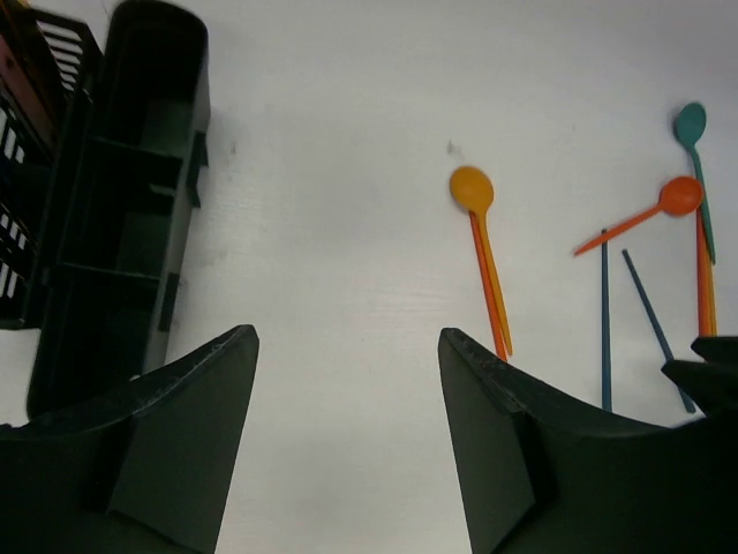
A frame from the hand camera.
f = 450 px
How far does the camera sit from point (268,409)?
350 millimetres
How far does the camera sit from point (495,163)?
430 millimetres
How far does the camera sit from point (351,526)?
361 millimetres
